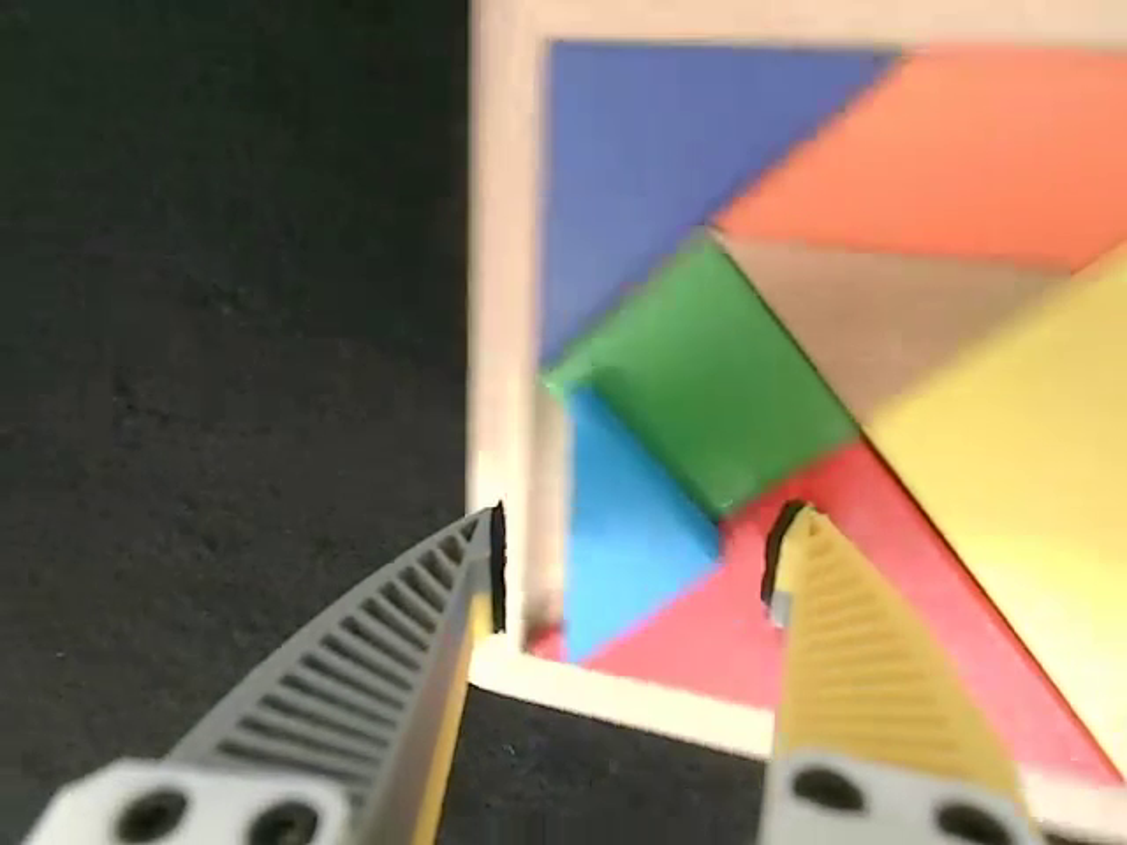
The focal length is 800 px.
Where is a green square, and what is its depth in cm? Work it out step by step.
Pixel: (714, 377)
Edges: (622, 301), (775, 483)
Span in the image = sqrt((775 - 622)**2 + (483 - 301)**2) = 238 px
True span ~ 4.0 cm
Depth = focal length * true span / span in the image = 800 * 4.0 / 238 = 13.4 cm
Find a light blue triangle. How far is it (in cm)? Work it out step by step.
Pixel: (626, 530)
Edges: (569, 525), (717, 528)
Span in the image = sqrt((717 - 569)**2 + (528 - 525)**2) = 148 px
True span ~ 2.6 cm
Depth = focal length * true span / span in the image = 800 * 2.6 / 148 = 14.1 cm
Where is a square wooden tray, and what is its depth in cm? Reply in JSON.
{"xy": [502, 264], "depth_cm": 13.9}
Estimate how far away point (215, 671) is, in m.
0.181
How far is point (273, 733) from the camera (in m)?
0.083
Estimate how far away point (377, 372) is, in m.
0.147
